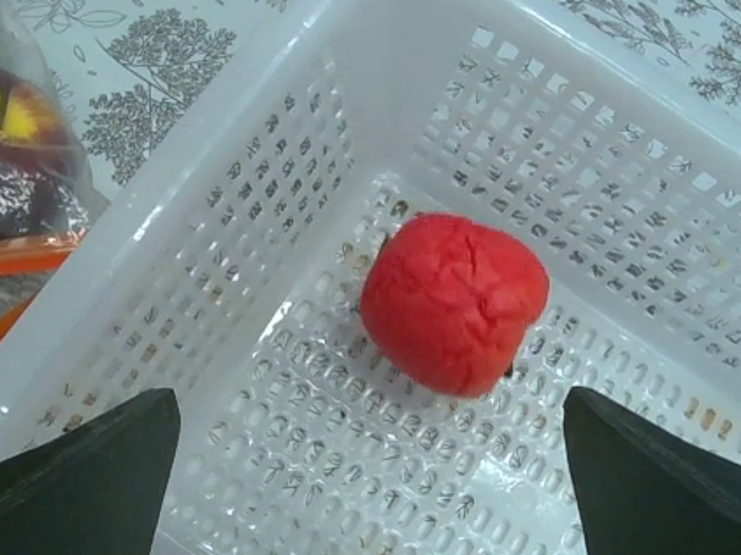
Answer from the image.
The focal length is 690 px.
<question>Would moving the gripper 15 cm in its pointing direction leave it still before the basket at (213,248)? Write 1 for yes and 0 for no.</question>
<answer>0</answer>
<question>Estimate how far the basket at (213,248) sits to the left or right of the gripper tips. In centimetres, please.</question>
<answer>5.3 left</answer>
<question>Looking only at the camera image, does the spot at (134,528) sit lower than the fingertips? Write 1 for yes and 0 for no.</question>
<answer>1</answer>
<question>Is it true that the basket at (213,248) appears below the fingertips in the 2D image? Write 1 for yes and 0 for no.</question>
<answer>0</answer>
